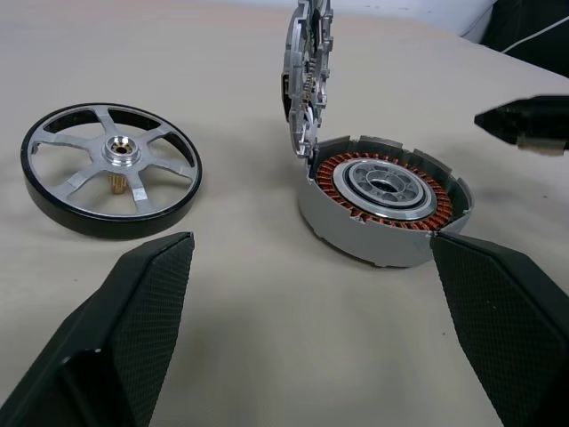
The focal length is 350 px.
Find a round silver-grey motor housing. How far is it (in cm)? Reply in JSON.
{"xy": [378, 205], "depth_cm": 18.0}
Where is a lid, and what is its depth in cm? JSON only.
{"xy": [297, 97], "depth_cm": 14.5}
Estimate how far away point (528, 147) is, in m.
0.214
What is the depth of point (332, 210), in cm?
17.2
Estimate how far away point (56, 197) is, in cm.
14.8
